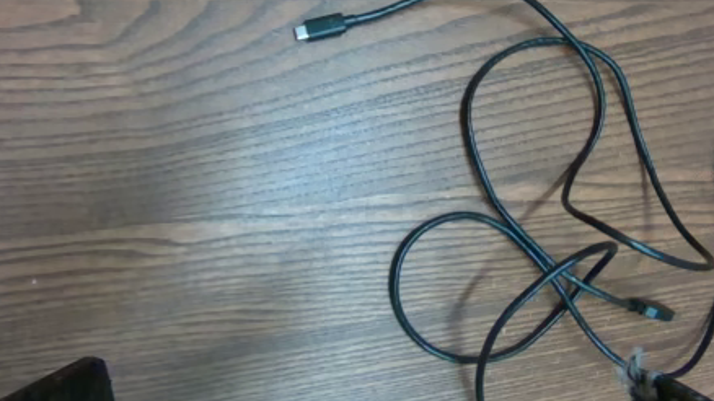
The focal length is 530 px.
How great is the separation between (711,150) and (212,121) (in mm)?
357

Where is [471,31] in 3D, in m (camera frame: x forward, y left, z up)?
(0.339, -0.074, 0.109)

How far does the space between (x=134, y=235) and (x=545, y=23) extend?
11.42 inches

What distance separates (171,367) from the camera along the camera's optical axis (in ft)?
0.952

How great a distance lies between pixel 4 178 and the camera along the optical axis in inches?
10.79

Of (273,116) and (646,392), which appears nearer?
(646,392)

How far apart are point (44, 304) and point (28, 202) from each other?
0.053m

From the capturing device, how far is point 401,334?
322 millimetres

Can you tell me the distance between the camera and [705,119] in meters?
0.384

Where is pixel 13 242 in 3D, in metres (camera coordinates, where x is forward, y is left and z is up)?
(0.274, 0.174, -0.021)

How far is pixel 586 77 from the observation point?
1.180ft

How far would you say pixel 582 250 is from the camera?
339 millimetres

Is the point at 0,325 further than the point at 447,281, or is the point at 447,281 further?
the point at 447,281

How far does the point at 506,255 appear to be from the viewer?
341 millimetres

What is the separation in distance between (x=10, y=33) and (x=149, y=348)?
0.178 meters

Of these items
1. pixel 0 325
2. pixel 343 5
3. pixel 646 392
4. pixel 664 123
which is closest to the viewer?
pixel 646 392

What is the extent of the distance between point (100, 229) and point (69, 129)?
0.178 ft

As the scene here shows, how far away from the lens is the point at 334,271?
313mm

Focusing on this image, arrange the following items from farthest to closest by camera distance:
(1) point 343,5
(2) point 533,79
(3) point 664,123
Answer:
(3) point 664,123 → (2) point 533,79 → (1) point 343,5

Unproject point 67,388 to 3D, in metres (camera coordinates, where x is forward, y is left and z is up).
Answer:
(0.083, 0.045, -0.029)

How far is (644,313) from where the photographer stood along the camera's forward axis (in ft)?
1.173

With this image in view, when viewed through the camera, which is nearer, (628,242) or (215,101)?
(215,101)

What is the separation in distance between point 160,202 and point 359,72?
0.448 feet
